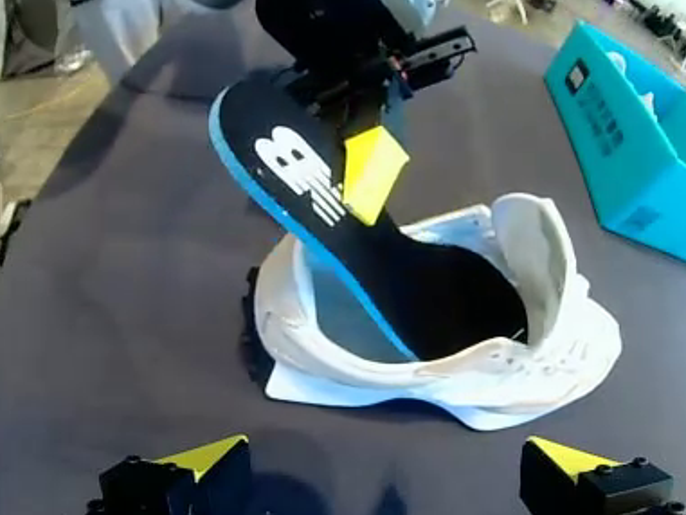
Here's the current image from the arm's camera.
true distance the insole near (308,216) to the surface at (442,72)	12.6 centimetres
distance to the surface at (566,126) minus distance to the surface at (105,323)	23.3 centimetres
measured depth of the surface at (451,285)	19.9 centimetres
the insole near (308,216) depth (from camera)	14.1 centimetres
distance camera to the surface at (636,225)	36.7 centimetres
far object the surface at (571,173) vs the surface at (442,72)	the surface at (571,173)
